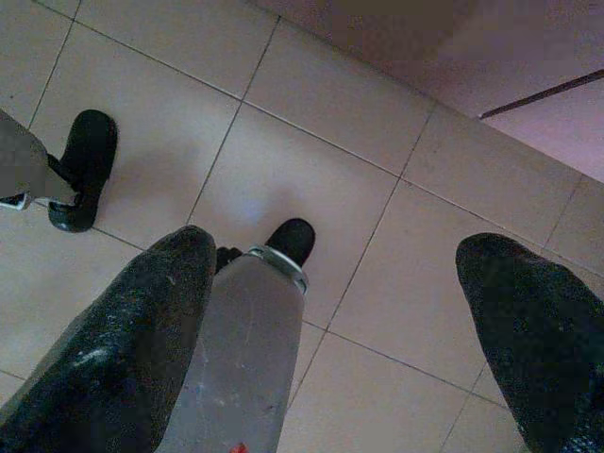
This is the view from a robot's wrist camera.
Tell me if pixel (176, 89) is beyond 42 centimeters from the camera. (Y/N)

Y

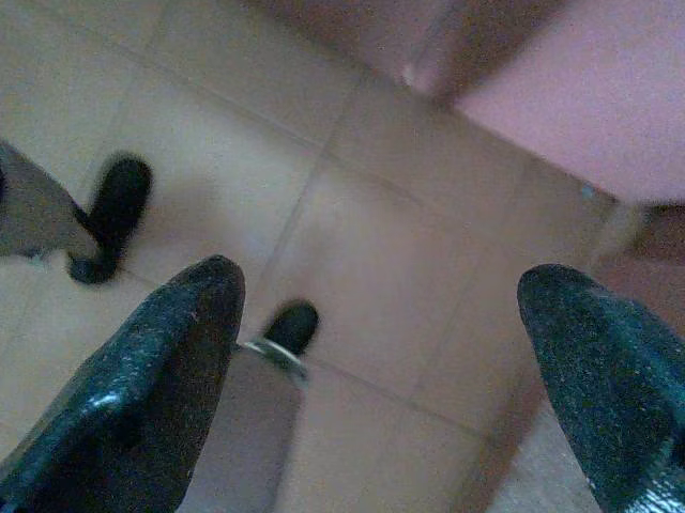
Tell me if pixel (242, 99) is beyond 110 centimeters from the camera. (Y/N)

N

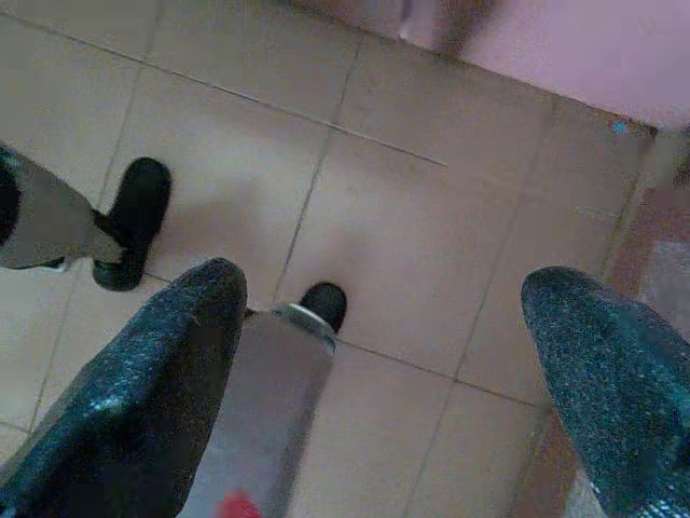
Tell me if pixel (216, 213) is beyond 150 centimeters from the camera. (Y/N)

N

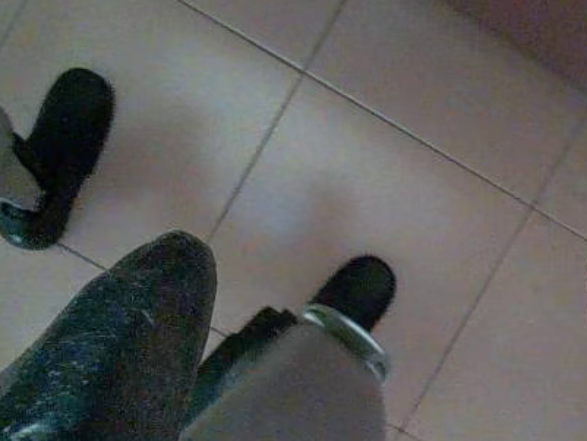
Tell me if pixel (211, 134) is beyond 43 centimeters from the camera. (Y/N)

Y

